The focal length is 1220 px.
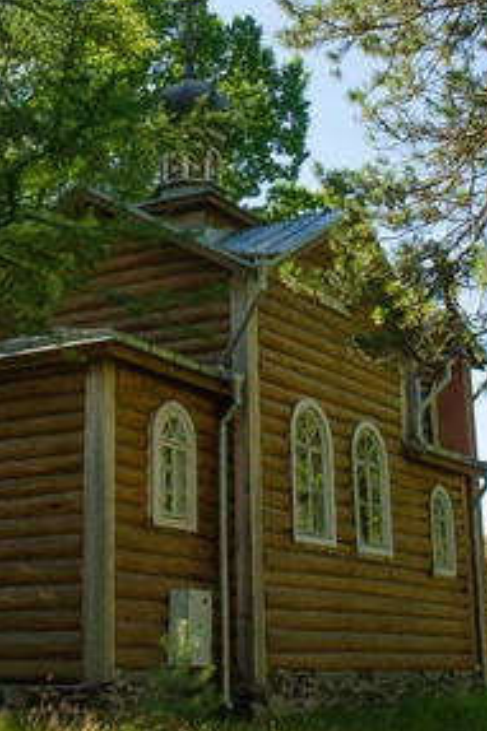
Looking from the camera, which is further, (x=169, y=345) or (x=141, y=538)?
(x=169, y=345)

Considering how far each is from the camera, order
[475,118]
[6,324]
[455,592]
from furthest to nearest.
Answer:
[455,592], [475,118], [6,324]

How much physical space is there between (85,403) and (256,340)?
3038 millimetres

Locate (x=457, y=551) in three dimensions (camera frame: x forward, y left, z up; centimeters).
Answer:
(2093, -352, -303)

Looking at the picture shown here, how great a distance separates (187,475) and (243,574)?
4.45 feet

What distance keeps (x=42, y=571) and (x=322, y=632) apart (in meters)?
4.52

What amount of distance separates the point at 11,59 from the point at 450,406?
17.5 metres

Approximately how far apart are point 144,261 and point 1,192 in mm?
11905

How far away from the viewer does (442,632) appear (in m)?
19.7

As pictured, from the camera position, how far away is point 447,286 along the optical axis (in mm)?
10838

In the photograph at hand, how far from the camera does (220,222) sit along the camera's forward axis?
18040 mm

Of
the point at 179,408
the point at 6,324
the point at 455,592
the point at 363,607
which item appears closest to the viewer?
the point at 6,324

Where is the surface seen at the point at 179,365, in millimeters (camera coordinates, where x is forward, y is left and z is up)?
(13578, 707, 7)

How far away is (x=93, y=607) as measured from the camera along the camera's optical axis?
475 inches

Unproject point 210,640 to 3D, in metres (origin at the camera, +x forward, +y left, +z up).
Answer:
(13.83, 0.38, -2.98)

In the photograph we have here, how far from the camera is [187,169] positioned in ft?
58.7

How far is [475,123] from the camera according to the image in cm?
1102

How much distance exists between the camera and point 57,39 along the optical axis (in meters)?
5.90

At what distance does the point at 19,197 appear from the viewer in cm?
422

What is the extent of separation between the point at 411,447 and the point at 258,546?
5.38 m

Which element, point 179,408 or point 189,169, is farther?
point 189,169

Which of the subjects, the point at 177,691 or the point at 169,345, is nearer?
the point at 177,691

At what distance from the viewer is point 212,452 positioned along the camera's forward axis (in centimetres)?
1446
